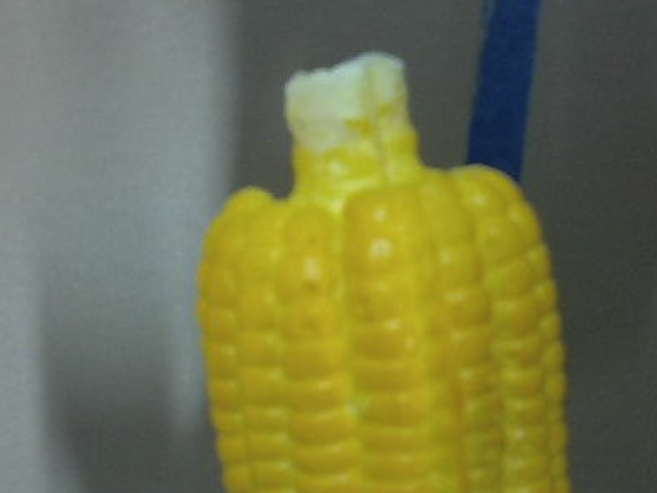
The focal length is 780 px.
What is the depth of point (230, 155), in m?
0.150
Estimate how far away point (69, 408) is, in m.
0.161
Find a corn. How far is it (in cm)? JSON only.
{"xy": [377, 314], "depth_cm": 9.1}
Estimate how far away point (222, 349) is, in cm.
9.9
